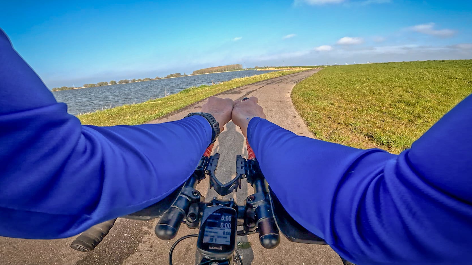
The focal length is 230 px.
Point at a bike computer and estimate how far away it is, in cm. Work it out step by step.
Pixel: (217, 232)
Edges: (213, 259), (221, 206)
Span in the image = √((221 − 213)² + (259 − 206)²) = 54 px
Actual span ≈ 7.2 cm
Distance = focal length × actual span / span in the image = 230 × 7.2 / 54 = 30.7 cm
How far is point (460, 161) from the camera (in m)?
0.176
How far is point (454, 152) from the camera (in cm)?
17.8
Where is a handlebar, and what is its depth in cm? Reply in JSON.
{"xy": [196, 205], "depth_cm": 36.4}
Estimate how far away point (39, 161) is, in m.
0.194
